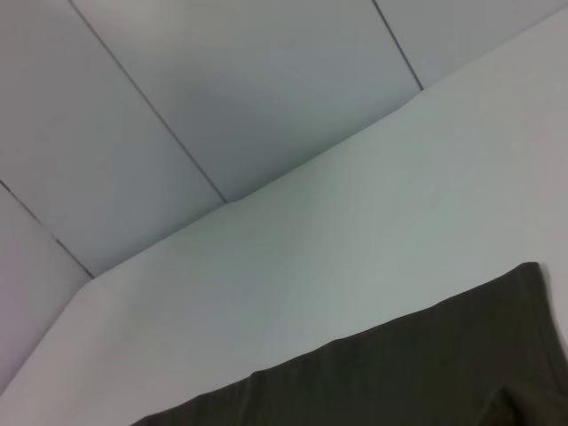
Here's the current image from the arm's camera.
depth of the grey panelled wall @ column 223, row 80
roughly 86.2 cm
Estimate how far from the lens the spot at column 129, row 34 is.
roughly 85.6 cm
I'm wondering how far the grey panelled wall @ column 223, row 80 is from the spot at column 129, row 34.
roughly 16.3 cm
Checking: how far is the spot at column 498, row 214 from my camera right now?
roughly 46.4 cm
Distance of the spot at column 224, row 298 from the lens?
roughly 66.3 cm
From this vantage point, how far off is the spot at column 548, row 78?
roughly 61.1 cm
